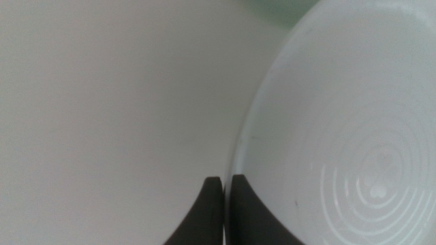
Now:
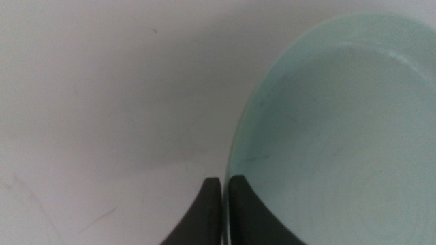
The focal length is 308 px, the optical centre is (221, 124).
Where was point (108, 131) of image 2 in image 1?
[250, 106]
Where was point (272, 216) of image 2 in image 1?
on the gripper
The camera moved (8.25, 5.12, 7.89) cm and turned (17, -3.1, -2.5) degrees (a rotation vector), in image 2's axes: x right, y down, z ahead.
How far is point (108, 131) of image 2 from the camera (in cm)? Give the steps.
Match in image 1: (250, 106)
Lens distortion: small
Without the rotation = (250, 106) rotated by (-17, 3.1, 2.5) degrees = (267, 201)
Parallax in x = 267 - 108 = 159 px
Pixels from centre = 267 - 221 = 46 px
Depth = (focal length * move right - pixels from centre * move ahead) / parallax = (308 * 8.25 - 46 * 7.89) / 159 = (2541 - 362.94) / 159 = 2178.06 / 159 = 13.7 cm
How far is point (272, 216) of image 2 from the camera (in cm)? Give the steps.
Match in image 1: it moves with the camera, so can't triangulate
Estimated depth ~ 8.7 cm
